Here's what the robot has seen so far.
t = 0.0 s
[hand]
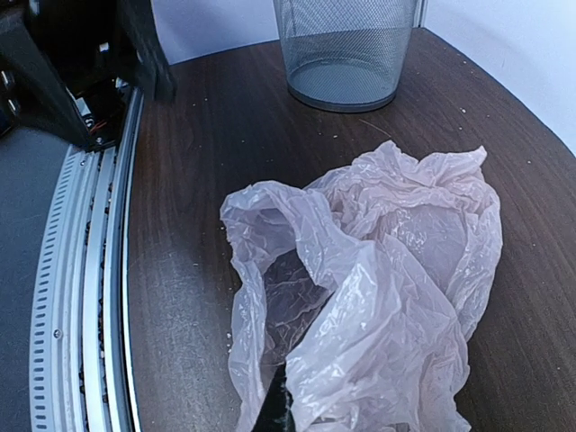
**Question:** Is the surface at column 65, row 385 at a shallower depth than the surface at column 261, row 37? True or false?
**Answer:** true

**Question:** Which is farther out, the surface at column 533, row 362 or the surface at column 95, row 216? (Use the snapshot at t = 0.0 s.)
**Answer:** the surface at column 95, row 216

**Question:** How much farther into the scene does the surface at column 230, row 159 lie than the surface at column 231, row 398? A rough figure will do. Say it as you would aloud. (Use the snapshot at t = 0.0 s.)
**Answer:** one hundred sixty-three millimetres

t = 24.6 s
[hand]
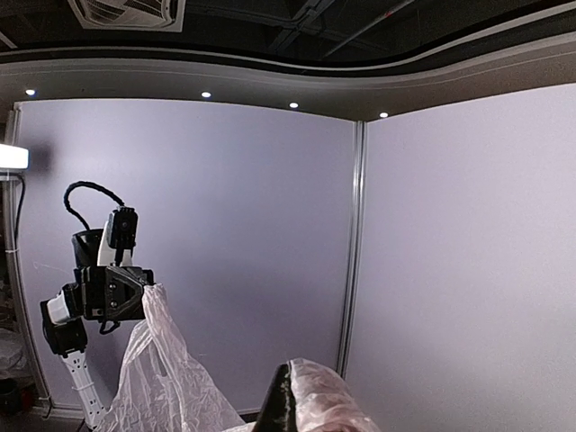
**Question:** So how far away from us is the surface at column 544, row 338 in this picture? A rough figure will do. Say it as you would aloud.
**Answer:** three hundred seventy-eight millimetres

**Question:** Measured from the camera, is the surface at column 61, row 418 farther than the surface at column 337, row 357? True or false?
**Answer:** false

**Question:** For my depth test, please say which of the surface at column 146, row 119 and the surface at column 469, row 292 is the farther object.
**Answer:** the surface at column 146, row 119

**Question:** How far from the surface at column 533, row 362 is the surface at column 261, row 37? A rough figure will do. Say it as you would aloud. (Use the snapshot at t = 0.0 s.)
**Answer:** seven hundred sixty-two millimetres

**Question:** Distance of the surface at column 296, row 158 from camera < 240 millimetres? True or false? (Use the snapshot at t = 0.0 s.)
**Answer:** false

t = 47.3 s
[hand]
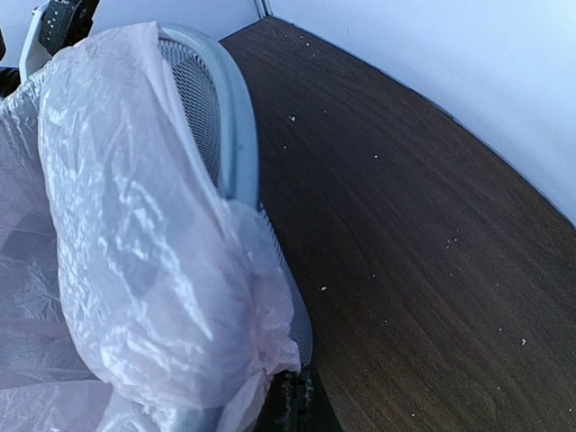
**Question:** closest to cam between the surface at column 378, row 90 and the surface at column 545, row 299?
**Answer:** the surface at column 545, row 299

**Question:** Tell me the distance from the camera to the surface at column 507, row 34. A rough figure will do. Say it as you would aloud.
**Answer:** two hundred thirty-three millimetres

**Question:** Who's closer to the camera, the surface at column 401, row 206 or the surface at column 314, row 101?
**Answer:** the surface at column 401, row 206

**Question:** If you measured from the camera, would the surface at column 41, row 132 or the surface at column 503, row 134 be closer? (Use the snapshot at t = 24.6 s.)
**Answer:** the surface at column 503, row 134

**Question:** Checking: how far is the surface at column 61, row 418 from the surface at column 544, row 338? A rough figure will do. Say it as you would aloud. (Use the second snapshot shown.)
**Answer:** one thousand two hundred thirty-three millimetres

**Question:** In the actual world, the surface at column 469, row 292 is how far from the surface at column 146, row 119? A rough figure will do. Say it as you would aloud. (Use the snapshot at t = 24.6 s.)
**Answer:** eight hundred fifty-nine millimetres

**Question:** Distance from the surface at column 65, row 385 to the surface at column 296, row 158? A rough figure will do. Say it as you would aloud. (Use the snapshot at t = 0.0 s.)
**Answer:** three hundred eighty-three millimetres

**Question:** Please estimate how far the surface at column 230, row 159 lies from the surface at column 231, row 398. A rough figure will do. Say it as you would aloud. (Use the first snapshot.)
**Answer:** two hundred eighty-two millimetres

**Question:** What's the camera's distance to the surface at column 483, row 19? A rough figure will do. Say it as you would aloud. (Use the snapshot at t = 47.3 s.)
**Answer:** two hundred forty-six millimetres

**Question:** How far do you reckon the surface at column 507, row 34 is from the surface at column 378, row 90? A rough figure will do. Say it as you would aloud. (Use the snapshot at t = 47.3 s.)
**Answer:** two hundred twenty-two millimetres

